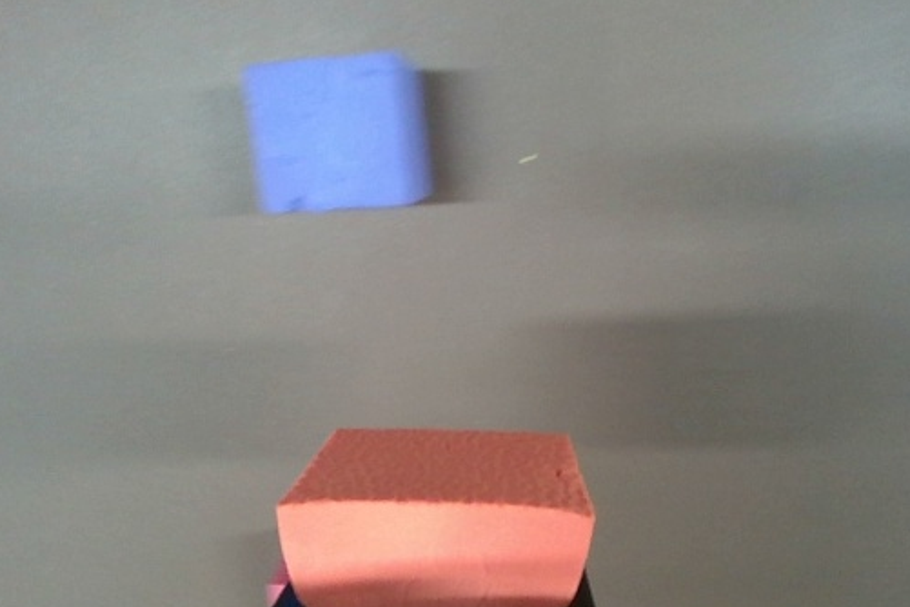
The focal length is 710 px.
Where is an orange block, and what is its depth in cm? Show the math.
Pixel: (435, 546)
Opposite edges: (304, 602), (567, 602)
Apparent span = 567 - 304 = 263 px
Real span ≈ 5.0 cm
Distance = focal length * real span / apparent span = 710 * 5.0 / 263 = 13.5 cm
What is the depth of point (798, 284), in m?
0.344
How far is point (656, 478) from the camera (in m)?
0.377
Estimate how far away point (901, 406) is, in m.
0.358
